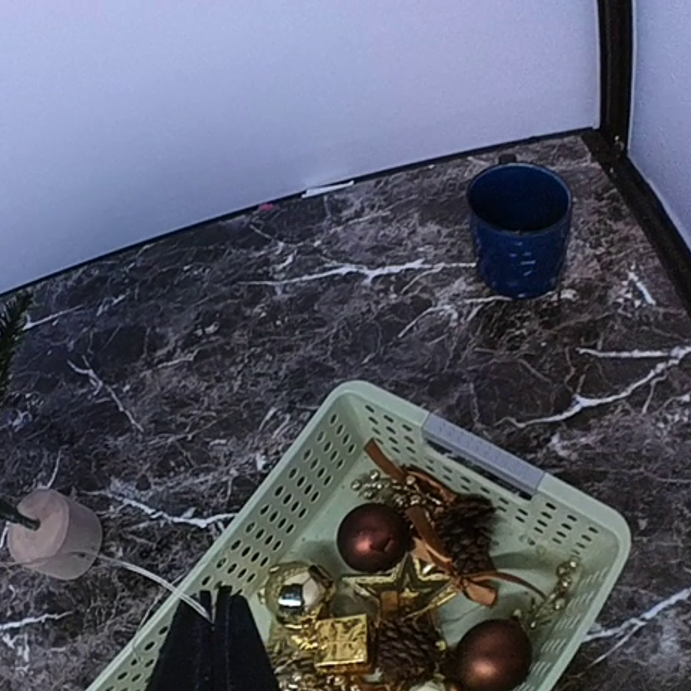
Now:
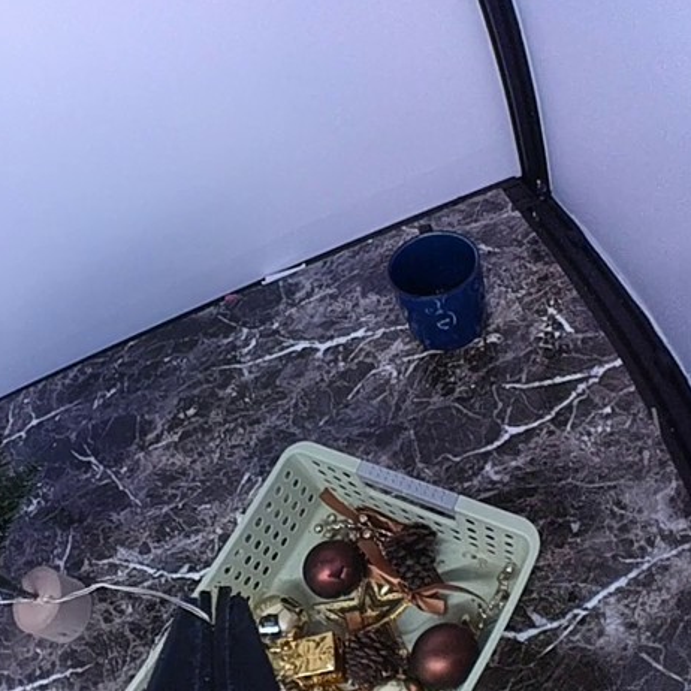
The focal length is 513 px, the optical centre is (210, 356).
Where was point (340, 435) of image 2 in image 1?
[387, 378]
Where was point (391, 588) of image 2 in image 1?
[435, 567]
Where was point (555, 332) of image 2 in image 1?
[635, 301]
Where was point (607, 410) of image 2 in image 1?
[686, 398]
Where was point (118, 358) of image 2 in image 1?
[130, 262]
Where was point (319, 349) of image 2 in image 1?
[367, 275]
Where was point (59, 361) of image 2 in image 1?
[62, 260]
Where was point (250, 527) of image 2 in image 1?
[282, 479]
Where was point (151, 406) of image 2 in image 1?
[164, 318]
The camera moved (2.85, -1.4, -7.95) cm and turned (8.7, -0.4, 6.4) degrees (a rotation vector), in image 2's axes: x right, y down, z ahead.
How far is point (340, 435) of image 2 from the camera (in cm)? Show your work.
In image 1: (387, 378)
Lens distortion: too large to triangulate
Estimated depth ≈ 47.8 cm
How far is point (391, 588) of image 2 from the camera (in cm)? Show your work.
In image 1: (435, 567)
Lens distortion: too large to triangulate
Estimated depth ≈ 35.3 cm
